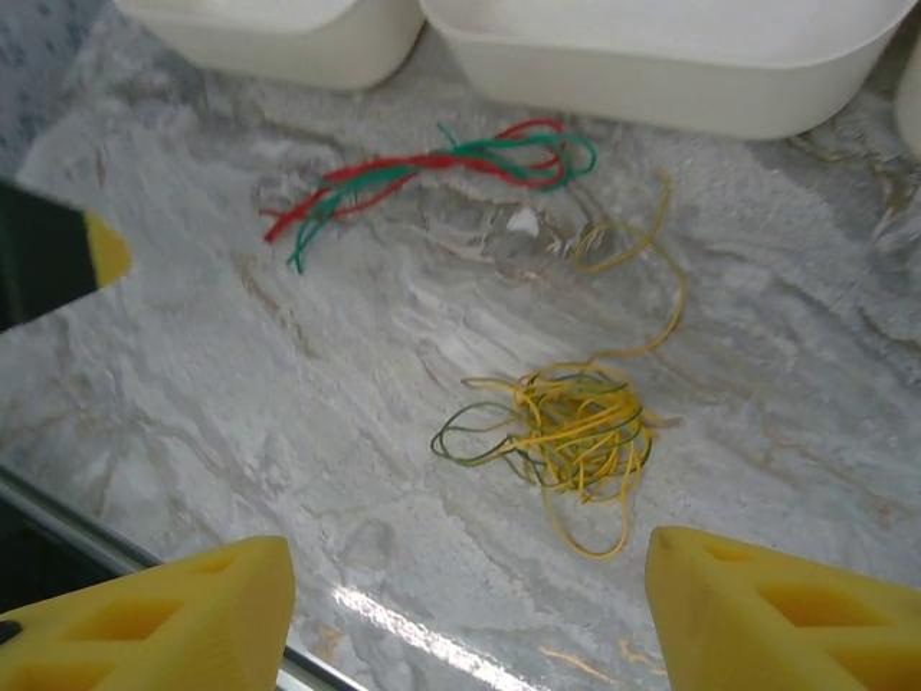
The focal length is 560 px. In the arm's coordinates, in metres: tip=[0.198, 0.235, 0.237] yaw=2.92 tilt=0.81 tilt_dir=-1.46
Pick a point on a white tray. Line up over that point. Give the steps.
White tray: at (737, 68)
Spot straight below the gripper: (610, 535)
Offset right in the image: about 0.086 m
Offset up in the image: about 0.204 m
Image right, in the arm's axes = (cos(yaw), sin(yaw)) = (cos(2.92), sin(2.92)) = (-0.976, 0.220)
Image up, in the arm's axes = (-sin(yaw), cos(yaw)) = (-0.220, -0.976)
Move = offset right * image right + offset up * image up = 0.086 * (-0.976, 0.220) + 0.204 * (-0.220, -0.976) = (-0.129, -0.180) m
New position = tip + move = (0.198, 0.235) + (-0.129, -0.180) = (0.069, 0.055) m
Distance to move = sqrt((-0.129)^2 + (-0.180)^2) = 0.221 m
Lined up before the move (within 0.02 m)? 0.221 >= 0.02, so no
